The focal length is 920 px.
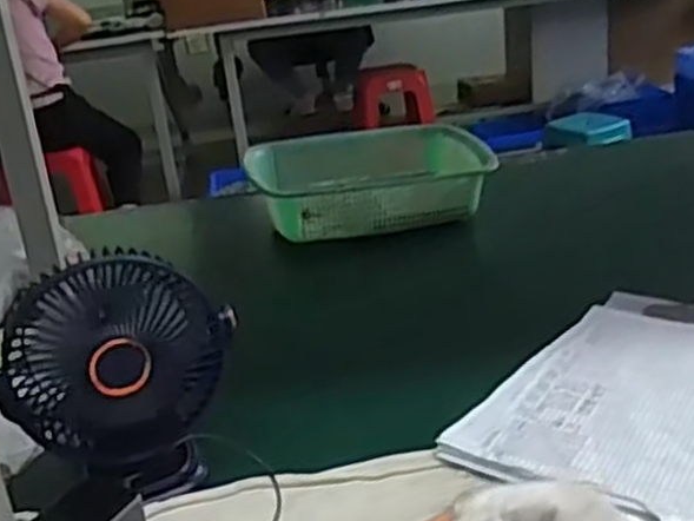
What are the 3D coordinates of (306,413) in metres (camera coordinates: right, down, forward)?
(-0.055, 0.208, 1.258)

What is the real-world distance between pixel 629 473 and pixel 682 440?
0.198 feet

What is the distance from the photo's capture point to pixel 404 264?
1.233m

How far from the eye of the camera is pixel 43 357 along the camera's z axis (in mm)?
656

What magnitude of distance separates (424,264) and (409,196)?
4.74 inches

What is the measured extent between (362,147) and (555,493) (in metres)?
1.117

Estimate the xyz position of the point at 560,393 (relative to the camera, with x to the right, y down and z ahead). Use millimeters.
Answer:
(170, 105, 730)

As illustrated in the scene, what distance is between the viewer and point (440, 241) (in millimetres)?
1221

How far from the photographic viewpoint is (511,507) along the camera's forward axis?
0.234 metres

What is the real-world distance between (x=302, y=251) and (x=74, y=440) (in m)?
0.623

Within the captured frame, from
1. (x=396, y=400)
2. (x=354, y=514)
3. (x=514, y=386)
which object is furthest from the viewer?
(x=396, y=400)

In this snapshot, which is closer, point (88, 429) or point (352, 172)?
point (88, 429)

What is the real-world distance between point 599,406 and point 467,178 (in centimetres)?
50.1

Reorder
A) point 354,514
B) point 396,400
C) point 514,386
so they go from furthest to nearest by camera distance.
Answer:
point 396,400, point 514,386, point 354,514

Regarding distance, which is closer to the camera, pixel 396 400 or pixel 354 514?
pixel 354 514

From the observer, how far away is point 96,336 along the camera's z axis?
66.4cm

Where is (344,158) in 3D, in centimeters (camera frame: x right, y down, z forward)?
(-0.3, -14.6, 132.4)

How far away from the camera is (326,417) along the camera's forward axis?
49.46 inches

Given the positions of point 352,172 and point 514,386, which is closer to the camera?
point 514,386

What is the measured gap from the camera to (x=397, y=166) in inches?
52.75

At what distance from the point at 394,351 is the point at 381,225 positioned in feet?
0.609

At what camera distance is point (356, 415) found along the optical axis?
4.086 feet

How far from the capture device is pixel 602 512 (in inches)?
8.99
